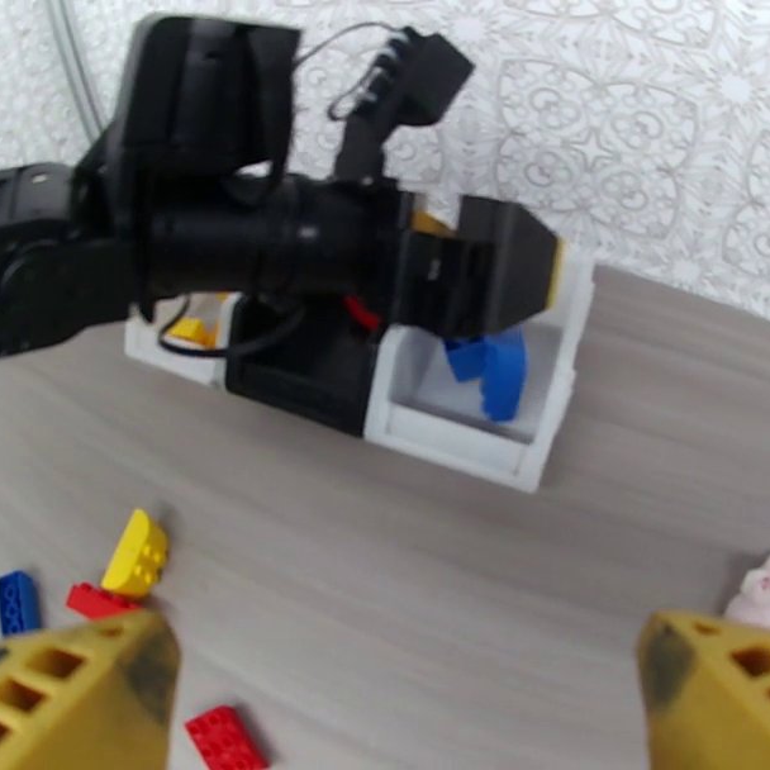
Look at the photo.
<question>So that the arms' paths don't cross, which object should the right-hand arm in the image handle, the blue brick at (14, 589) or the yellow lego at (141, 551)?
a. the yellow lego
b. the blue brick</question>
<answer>a</answer>
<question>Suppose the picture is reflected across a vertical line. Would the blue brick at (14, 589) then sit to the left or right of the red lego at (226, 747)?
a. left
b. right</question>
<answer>b</answer>
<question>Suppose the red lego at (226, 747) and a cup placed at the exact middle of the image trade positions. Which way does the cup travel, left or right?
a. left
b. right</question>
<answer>a</answer>
